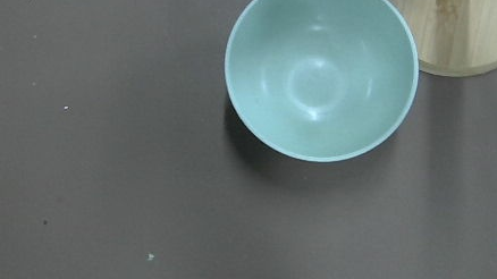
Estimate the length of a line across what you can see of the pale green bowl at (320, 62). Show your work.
Physical span ≈ 13.4 cm
Edge pixels: (225, 68), (417, 68)
Span in pixels = 417 − 225 = 192 px
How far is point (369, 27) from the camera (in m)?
0.395
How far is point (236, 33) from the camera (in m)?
0.377
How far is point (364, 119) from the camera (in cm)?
39.1
